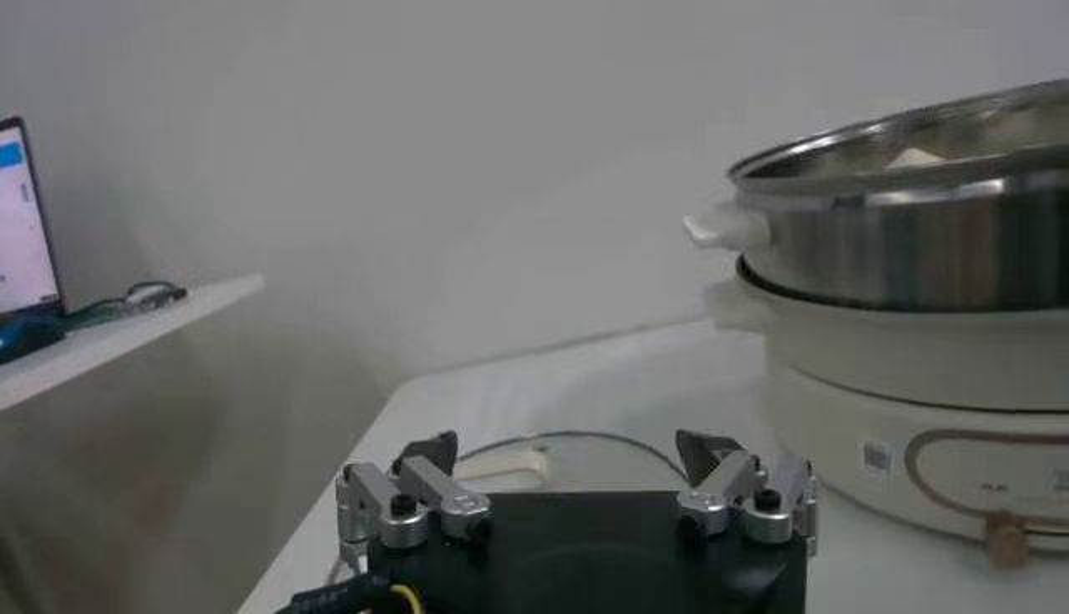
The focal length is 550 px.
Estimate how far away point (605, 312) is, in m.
0.75
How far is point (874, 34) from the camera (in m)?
0.62
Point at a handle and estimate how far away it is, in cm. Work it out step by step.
Location: (732, 229)
Edges: (688, 235), (765, 219)
Apparent span = √((765 − 688)² + (235 − 219)²) = 79 px
Real span ≈ 4.8 cm
Depth = focal length × real span ÷ apparent span = 550 × 4.8 ÷ 79 = 33.4 cm
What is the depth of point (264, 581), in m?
0.45
